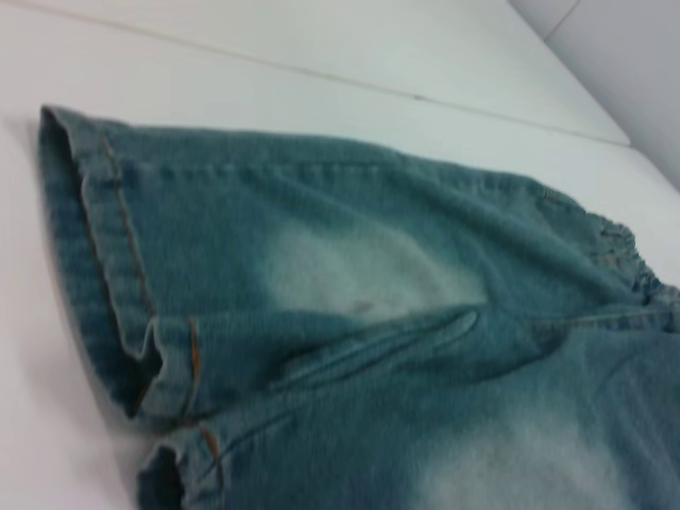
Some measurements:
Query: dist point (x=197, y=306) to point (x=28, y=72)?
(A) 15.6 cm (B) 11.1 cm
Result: A
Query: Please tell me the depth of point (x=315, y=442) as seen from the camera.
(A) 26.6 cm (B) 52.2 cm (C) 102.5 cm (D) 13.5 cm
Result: A
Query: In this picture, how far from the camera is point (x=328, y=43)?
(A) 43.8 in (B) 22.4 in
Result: B
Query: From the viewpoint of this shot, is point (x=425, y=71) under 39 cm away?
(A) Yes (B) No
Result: B
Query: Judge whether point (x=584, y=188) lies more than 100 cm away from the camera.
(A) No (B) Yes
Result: A
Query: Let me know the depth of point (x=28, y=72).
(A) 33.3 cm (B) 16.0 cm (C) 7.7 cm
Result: A
